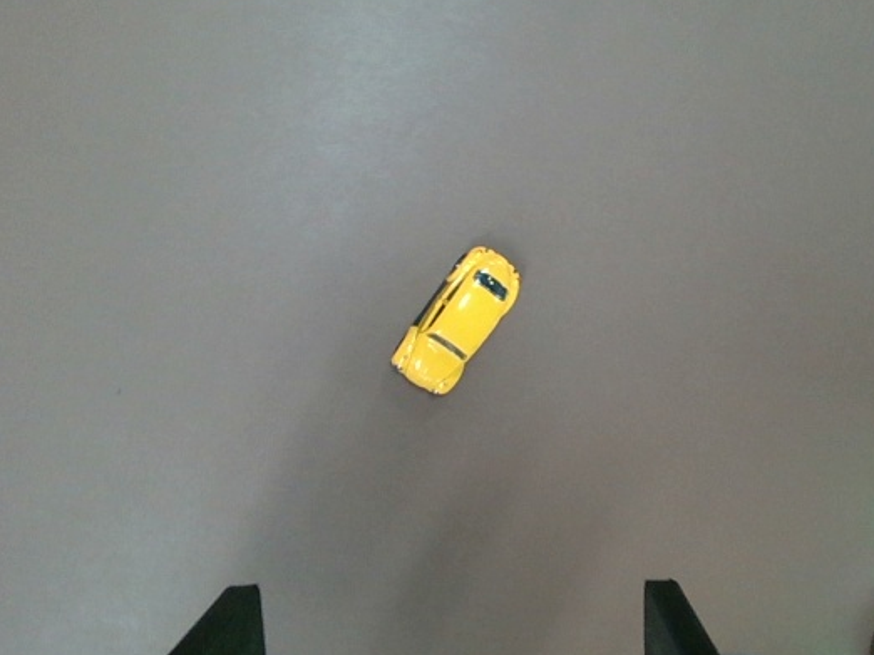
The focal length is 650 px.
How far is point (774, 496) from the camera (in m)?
0.549
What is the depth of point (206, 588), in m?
0.480
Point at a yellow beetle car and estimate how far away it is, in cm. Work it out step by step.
Pixel: (474, 295)
Opposite edges: (413, 383), (503, 258)
Size in pixels = sqrt((503 - 413)^2 + (383 - 258)^2) = 154 px
True size ≈ 10.8 cm
Distance from the camera = focal length * true size / size in pixels = 650 * 10.8 / 154 = 45.6 cm
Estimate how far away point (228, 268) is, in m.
0.434
